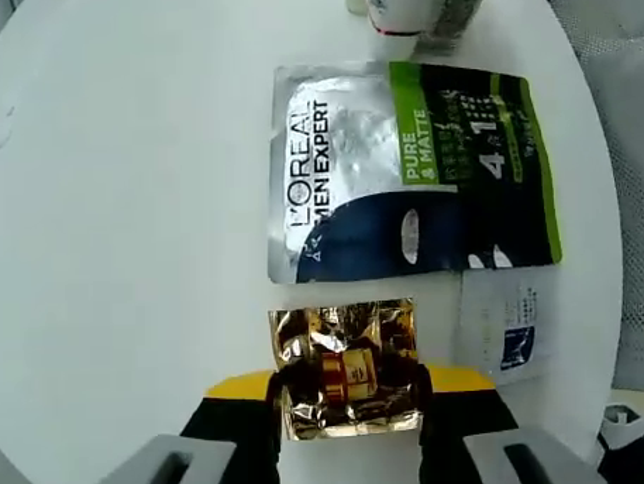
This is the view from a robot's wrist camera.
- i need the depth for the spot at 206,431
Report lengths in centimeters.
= 6.4
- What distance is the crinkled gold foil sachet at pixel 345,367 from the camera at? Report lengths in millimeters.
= 115
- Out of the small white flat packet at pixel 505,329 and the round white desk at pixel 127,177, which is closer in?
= small white flat packet
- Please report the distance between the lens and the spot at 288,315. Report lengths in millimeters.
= 124
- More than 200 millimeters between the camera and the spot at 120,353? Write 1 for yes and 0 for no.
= 0
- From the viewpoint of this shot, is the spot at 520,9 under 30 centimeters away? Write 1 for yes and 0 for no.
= 1
